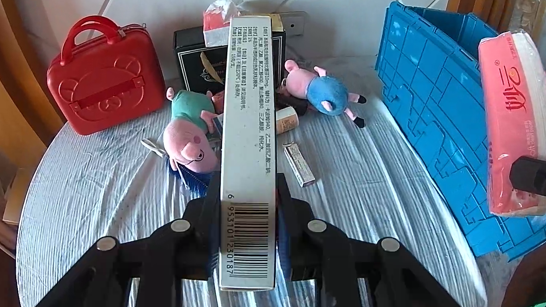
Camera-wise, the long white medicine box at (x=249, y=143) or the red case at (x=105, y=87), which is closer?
The long white medicine box.
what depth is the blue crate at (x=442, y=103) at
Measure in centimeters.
35.4 centimeters.
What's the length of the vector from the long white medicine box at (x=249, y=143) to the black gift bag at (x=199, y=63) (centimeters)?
52.0 centimeters.
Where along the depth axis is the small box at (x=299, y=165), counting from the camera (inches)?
19.7 inches.
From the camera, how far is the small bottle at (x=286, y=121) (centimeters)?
55.5 centimeters.
